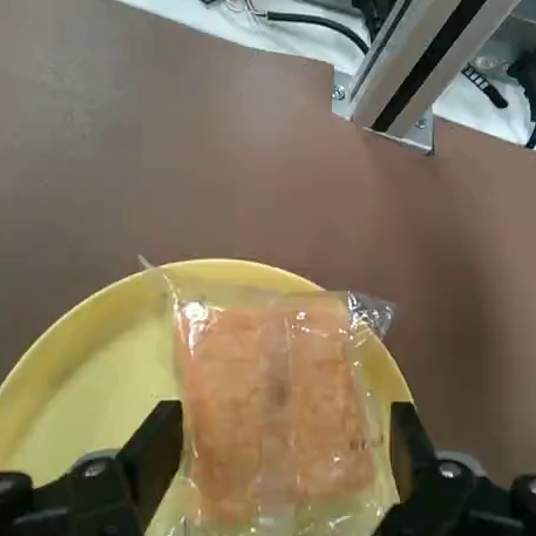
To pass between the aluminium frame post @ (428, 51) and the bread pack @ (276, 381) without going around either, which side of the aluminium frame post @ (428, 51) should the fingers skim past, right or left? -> Left.
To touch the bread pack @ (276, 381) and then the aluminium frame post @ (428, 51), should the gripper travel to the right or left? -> Right.
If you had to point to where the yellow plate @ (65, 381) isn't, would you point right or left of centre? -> Right.
